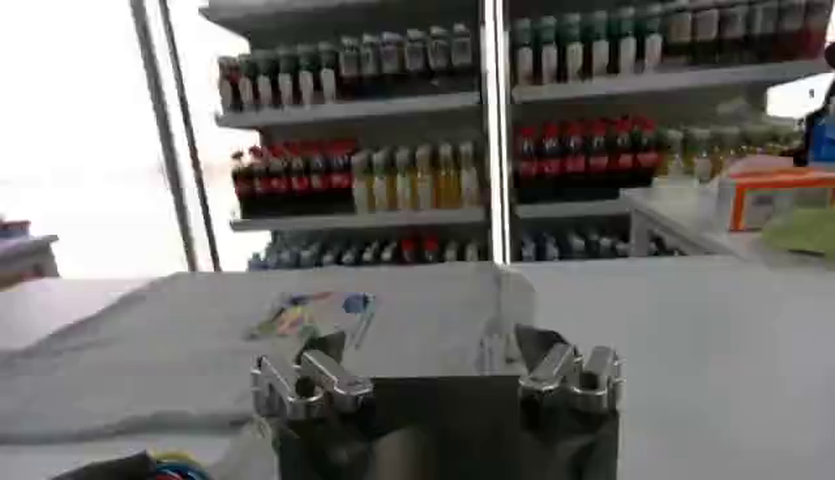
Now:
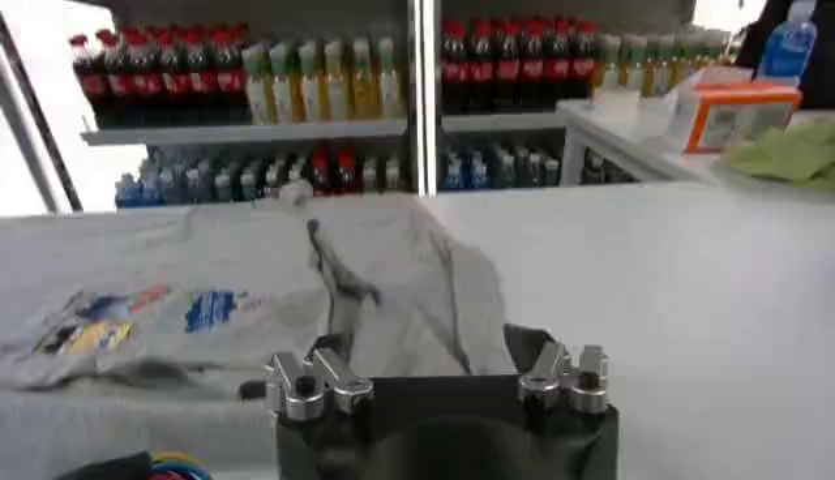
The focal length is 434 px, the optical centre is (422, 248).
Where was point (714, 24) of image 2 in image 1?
[788, 113]
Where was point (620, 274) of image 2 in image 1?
[627, 322]
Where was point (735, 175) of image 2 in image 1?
[770, 250]
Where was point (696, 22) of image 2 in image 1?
[769, 113]
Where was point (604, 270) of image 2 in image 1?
[615, 319]
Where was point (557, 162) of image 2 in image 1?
[627, 245]
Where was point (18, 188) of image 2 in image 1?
[175, 266]
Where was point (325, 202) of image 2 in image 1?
[406, 269]
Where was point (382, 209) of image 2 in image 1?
[449, 274]
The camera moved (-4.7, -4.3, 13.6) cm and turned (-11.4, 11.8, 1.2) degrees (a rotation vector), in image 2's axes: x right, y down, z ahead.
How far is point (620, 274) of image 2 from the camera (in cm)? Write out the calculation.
Same point in image 1: (627, 322)
Lens distortion: small
Corrected for the turn = (627, 322) rotated by (11.4, -11.8, -1.2) degrees = (525, 230)
Parallax in x = 525 - 620 = -95 px
Pixels from centre = 525 - 422 = 103 px
Depth = (focal length × move right - pixels from centre × move ahead) / parallax = (434 × (-4.7) - 103 × 13.6) / (-95) = (-2039.8 - 1400.8) / (-95) = -3440.6 / (-95) = 36.2 cm
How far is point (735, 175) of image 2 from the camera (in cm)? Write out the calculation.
Same point in image 1: (770, 250)
Lens distortion: small
Corrected for the turn = (770, 250) rotated by (11.4, -11.8, -1.2) degrees = (646, 162)
Parallax in x = 646 - 735 = -89 px
Pixels from centre = 646 - 422 = 224 px
Depth = (focal length × move right - pixels from centre × move ahead) / parallax = (434 × (-4.7) - 224 × 13.6) / (-89) = (-2039.8 - 3046.4) / (-89) = -5086.2 / (-89) = 57.1 cm
